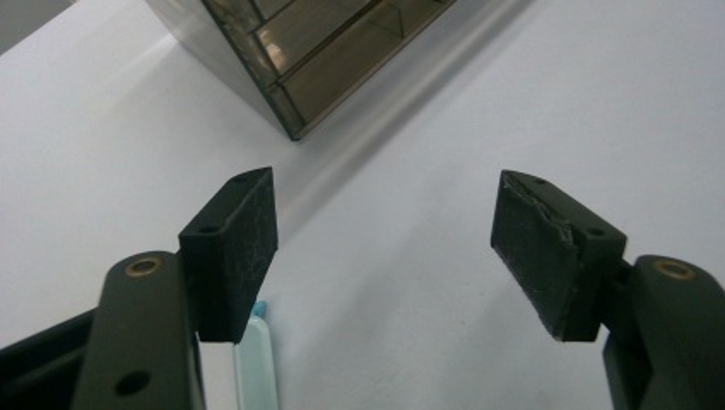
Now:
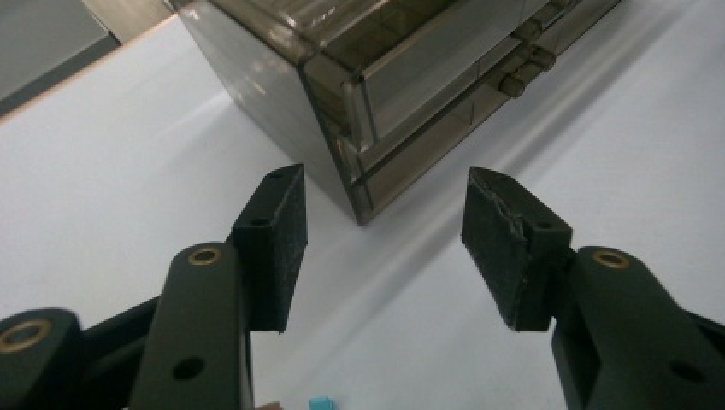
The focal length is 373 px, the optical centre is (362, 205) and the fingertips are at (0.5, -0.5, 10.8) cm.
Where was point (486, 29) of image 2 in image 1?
out of view
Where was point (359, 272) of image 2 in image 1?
[293, 184]
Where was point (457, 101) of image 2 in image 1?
[370, 5]
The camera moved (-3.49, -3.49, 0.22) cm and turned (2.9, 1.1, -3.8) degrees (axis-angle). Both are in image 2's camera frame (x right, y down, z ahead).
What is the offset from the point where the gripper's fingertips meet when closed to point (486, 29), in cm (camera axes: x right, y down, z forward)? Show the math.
In image 1: out of view, so can't triangulate
Depth ≈ 13.5 cm
Right of the camera = (x − centre x) × depth ÷ focal length = (486 − 362) × 13.5 ÷ 373 = 4.5 cm
Down from the camera = (y − centre y) × depth ÷ focal length = (29 − 205) × 13.5 ÷ 373 = -6.4 cm
Offset = (right, down, depth) − fingertips = (4.5, -6.4, 13.5) − (0.5, -0.5, 10.8) = (4.0, -5.9, 2.7) cm
Would closing now pinch that exact spot? no
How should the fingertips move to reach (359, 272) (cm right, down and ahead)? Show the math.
In image 1: (293, 184)
Lens distortion: small
Corrected for the turn = (293, 184) rotated by (-2.9, -1.1, 3.8) degrees = (287, 198)
Disparity in y = 198 − 272 = -74 px
Pixels from centre = 198 − 205 = -7 px
Depth = (focal length × move down − pixels from centre × move ahead) ÷ disparity = (373 × (-3.49) − (-7) × 0.22) ÷ (-74) = (-1301.77 − (-1.54)) ÷ (-74) = -1300.23 ÷ (-74) = 17.6 cm
Right of the camera = (x − centre x) × depth ÷ focal length = (359 − 362) × 17.6 ÷ 373 = -0.1 cm
Down from the camera = (y − centre y) × depth ÷ focal length = (272 − 205) × 17.6 ÷ 373 = 3.2 cm
Offset = (right, down, depth) − fingertips = (-0.1, 3.2, 17.6) − (0.5, -0.5, 10.8) = (-0.6, 3.7, 6.8) cm
Would closing now pinch that exact spot? no
